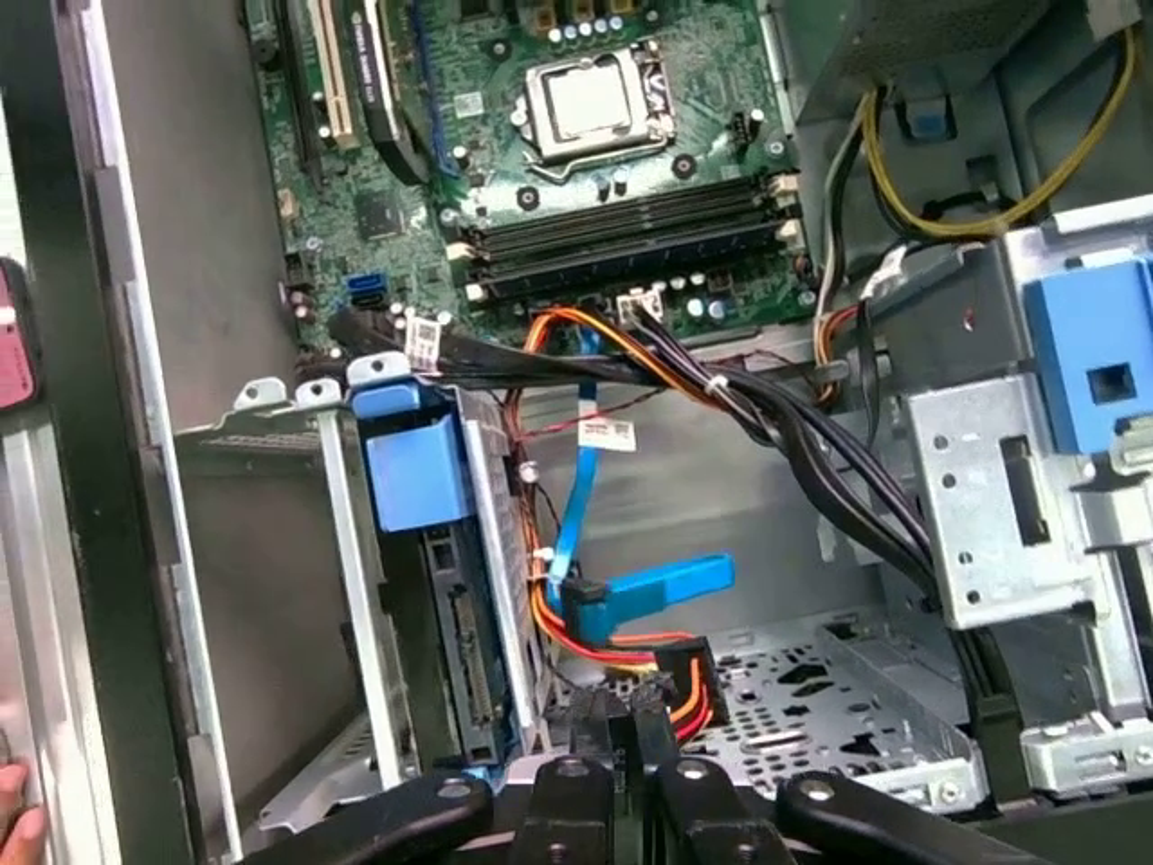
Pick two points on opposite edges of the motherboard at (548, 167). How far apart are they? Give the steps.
Physical size: about 24.8 cm
Edge pixels: (275, 175), (795, 161)
Size in pixels = sqrt((795 - 275)^2 + (175 - 161)^2) = 520 px
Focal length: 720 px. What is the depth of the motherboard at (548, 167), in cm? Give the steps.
Depth = focal length * physical size / size in pixels = 720 * 24.8 / 520 = 34.3 cm
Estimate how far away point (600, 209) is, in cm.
32.8
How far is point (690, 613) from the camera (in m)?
0.345
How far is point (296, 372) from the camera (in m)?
0.326
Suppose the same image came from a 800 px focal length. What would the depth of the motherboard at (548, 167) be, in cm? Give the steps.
Depth = focal length * physical size / size in pixels = 800 * 24.8 / 520 = 38.2 cm
